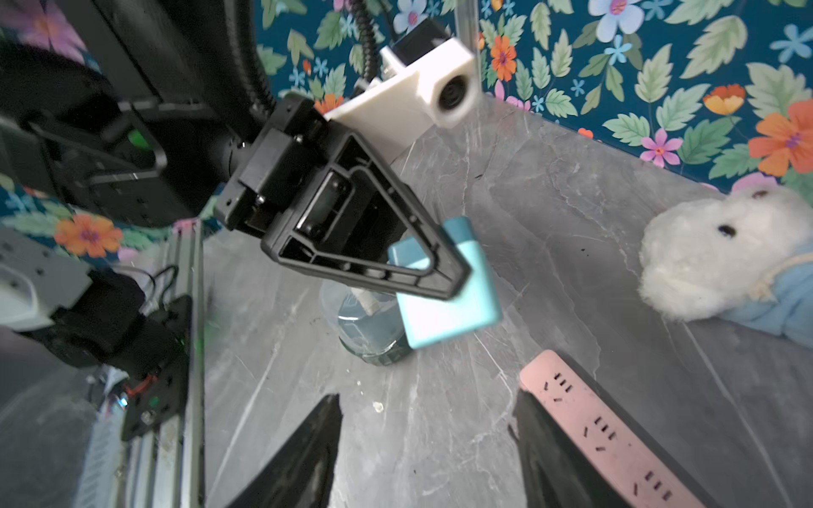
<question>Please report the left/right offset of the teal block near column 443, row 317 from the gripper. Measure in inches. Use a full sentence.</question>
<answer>The side offset from the fingertips to the teal block near column 443, row 317 works out to 0.3 inches to the right.</answer>
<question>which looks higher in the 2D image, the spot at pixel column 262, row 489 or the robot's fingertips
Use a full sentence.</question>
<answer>In the 2D image, the robot's fingertips appear higher than the spot at pixel column 262, row 489.</answer>
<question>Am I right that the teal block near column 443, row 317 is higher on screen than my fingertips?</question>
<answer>Yes.</answer>
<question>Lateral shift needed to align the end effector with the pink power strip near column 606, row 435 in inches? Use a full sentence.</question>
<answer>The off-center distance of the pink power strip near column 606, row 435 from the gripper centerline is 6.0 inches to the right.</answer>
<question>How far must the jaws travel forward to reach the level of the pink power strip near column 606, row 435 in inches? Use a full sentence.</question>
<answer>Depth-wise, along the approach, the pink power strip near column 606, row 435 lies in front of the fingers by 3.3 inches.</answer>
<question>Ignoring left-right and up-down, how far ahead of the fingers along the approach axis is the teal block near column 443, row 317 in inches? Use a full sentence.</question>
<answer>Depth-wise, along the approach, the teal block near column 443, row 317 lies in front of the fingers by 1.0 inches.</answer>
